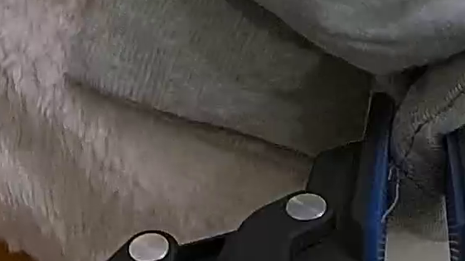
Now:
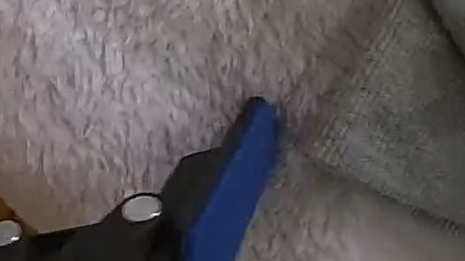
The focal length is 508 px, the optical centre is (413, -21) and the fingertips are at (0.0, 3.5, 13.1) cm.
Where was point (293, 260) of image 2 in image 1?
[85, 183]
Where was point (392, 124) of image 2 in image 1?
[132, 33]
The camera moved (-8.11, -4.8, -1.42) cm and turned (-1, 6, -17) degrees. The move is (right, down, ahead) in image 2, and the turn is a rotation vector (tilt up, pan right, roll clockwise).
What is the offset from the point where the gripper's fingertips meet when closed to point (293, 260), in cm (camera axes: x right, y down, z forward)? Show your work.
In image 1: (85, 183)
Lens distortion: too large to triangulate
Depth: about 11.5 cm
Right of the camera: about -3.1 cm
Down from the camera: about 7.3 cm
From the fingertips = (right, down, depth) - fingertips = (-3.1, 7.3, 11.5) - (0.0, 3.5, 13.1) = (-3.1, 3.8, -1.6) cm
Between the fingers? no
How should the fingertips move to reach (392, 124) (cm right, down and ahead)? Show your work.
In image 1: (132, 33)
Lens distortion: too large to triangulate
Depth: about 12.7 cm
Right of the camera = (x - centre x) * depth / focal length = (392 - 413) * 12.7 / 508 = -0.5 cm
Down from the camera = (y - centre y) * depth / focal length = (124 - (-21)) * 12.7 / 508 = 3.6 cm
From the fingertips = (right, down, depth) - fingertips = (-0.5, 3.6, 12.7) - (0.0, 3.5, 13.1) = (-0.5, 0.1, -0.4) cm
Between the fingers? yes
